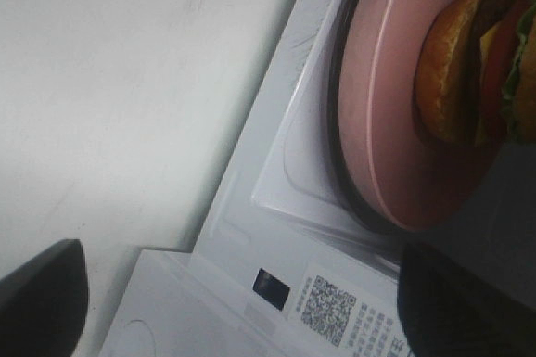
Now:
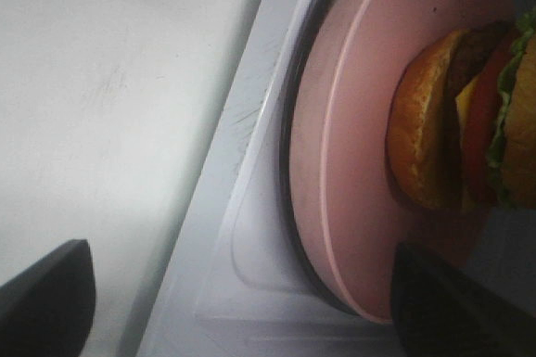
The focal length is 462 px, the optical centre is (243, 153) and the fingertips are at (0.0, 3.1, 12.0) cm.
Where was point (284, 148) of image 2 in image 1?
[335, 69]
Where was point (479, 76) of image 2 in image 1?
[501, 22]
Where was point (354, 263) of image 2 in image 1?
[387, 173]
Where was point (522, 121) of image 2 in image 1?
[535, 59]
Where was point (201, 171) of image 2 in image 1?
[259, 87]
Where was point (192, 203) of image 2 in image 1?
[251, 115]
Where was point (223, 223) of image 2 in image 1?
[279, 129]
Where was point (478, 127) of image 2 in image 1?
[497, 64]
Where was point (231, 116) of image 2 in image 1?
[290, 41]
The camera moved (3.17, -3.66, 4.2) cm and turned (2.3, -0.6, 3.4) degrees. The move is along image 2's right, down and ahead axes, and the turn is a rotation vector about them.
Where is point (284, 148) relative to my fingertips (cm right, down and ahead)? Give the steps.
Same point in image 1: (335, 69)
Lens distortion: small
Corrected for the turn = (335, 69) rotated by (-2.3, 0.6, -3.4) degrees = (335, 82)
Disparity in y = 82 − 148 = -66 px
Pixels from centre = 82 − 153 = -71 px
Depth = (focal length × move down − pixels from centre × move ahead) / disparity = (462 × (-3.66) − (-71) × 4.2) / (-66) = (-1690.92 − (-298.2)) / (-66) = -1392.72 / (-66) = 21.1 cm
Right of the camera = (x − centre x) × depth / focal length = (284 − 243) × 21.1 / 462 = 1.9 cm
Down from the camera = (y − centre y) × depth / focal length = (148 − 153) × 21.1 / 462 = -0.2 cm
From the fingertips = (right, down, depth) − fingertips = (1.9, -0.2, 21.1) − (0.0, 3.1, 12.0) = (1.9, -3.3, 9.1) cm
Between the fingers? no
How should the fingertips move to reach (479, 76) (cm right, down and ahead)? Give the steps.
Same point in image 1: (501, 22)
Lens distortion: small
Corrected for the turn = (501, 22) rotated by (-2.3, 0.6, -3.4) degrees = (497, 26)
Disparity in y = 26 − 76 = -50 px
Pixels from centre = 26 − 153 = -127 px
Depth = (focal length × move down − pixels from centre × move ahead) / disparity = (462 × (-3.66) − (-127) × 4.2) / (-50) = (-1690.92 − (-533.4)) / (-50) = -1157.52 / (-50) = 23.2 cm
Right of the camera ≈ 11.7 cm
Down from the camera ≈ -3.8 cm
From the fingertips = (right, down, depth) − fingertips = (11.7, -3.8, 23.2) − (0.0, 3.1, 12.0) = (11.7, -6.9, 11.2) cm
Between the fingers? no
